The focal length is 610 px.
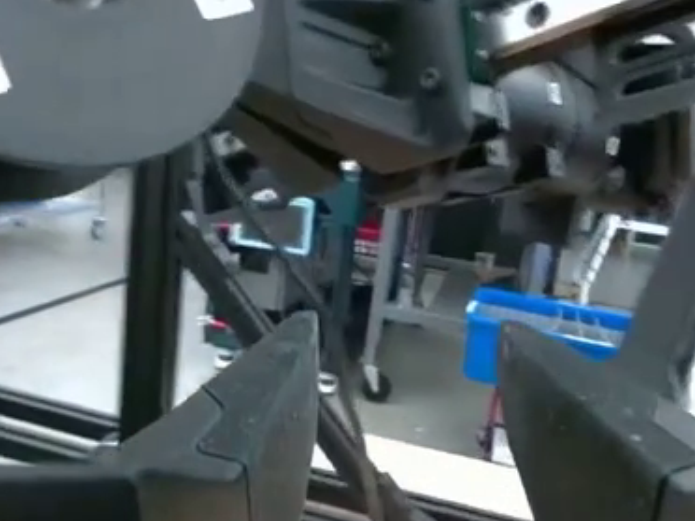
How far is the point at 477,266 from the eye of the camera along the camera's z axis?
317.7cm

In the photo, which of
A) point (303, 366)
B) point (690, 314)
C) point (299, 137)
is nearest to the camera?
point (303, 366)

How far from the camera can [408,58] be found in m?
0.15

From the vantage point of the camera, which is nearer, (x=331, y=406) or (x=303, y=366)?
(x=303, y=366)

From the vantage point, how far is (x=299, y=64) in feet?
0.44

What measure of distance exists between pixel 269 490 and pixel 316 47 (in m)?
0.10

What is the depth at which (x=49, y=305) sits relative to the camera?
9.914 feet

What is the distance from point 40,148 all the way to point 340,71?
0.09 meters

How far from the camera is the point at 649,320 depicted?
42.6 centimetres

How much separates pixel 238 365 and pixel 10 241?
463.8 cm

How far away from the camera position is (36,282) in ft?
10.99

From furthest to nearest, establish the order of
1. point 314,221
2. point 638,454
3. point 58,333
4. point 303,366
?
point 58,333 > point 314,221 > point 303,366 > point 638,454

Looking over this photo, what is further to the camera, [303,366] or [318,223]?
[318,223]

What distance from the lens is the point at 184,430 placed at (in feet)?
0.21

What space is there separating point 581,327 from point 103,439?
5.527 ft

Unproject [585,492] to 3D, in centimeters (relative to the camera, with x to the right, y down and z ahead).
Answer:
(2.9, 2.8, 7.4)

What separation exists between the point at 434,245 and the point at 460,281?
376 millimetres

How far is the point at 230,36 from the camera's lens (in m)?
0.09

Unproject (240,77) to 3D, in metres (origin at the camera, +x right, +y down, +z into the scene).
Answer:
(-0.017, -0.029, 0.094)

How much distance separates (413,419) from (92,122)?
7.436ft

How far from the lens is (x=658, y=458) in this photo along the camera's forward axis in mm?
61

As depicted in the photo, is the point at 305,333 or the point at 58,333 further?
the point at 58,333

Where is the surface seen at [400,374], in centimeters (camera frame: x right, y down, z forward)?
(23.0, 48.8, 262.7)
